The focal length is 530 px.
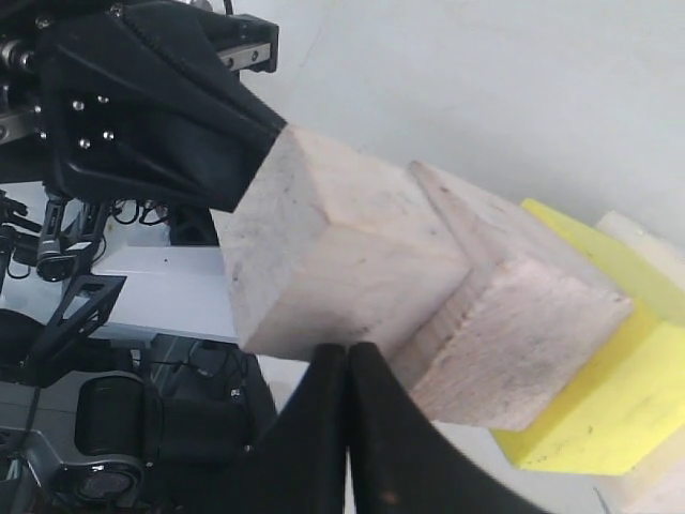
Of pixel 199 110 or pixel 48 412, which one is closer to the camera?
pixel 199 110

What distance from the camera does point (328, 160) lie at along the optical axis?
0.396ft

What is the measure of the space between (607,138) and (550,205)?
0.050 meters

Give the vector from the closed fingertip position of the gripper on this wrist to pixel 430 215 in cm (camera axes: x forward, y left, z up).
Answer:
(0.7, -2.0, 3.8)

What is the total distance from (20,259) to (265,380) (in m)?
1.087

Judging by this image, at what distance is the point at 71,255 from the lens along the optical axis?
1.162 meters

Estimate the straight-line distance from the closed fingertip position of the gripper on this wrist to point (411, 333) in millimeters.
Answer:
19

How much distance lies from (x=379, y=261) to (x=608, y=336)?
2.85 inches

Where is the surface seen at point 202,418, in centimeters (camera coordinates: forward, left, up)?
(50.0, 13.0, -17.2)

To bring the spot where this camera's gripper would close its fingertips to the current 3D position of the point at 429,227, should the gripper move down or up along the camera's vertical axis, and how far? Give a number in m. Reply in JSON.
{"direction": "up", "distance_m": 0.036}

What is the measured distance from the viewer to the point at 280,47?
0.852 metres

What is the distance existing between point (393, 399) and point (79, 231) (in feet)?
4.043

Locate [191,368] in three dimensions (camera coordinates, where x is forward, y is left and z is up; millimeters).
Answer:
(2431, 686, -612)

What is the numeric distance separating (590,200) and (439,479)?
0.937 feet

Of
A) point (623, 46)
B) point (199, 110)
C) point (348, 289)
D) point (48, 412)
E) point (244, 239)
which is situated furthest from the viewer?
point (48, 412)

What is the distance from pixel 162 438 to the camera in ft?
1.545

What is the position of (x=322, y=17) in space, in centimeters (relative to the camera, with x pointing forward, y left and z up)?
(74.0, 2.5, 30.4)

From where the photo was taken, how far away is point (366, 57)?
599mm

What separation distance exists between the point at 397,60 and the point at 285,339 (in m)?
0.476

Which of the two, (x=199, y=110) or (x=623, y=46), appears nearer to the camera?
(x=199, y=110)

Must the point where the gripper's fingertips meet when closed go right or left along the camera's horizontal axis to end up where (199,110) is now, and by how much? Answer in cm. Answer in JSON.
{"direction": "left", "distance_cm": 4.6}

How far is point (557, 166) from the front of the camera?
1.116 ft

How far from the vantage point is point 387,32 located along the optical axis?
0.575 metres

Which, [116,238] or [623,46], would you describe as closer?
[623,46]

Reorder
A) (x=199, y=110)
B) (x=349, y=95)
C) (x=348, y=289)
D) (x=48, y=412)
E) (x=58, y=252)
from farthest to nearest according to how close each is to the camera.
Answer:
(x=58, y=252) > (x=349, y=95) > (x=48, y=412) > (x=199, y=110) > (x=348, y=289)

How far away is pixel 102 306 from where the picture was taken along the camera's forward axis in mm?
1360

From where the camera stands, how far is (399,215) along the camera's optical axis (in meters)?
0.117
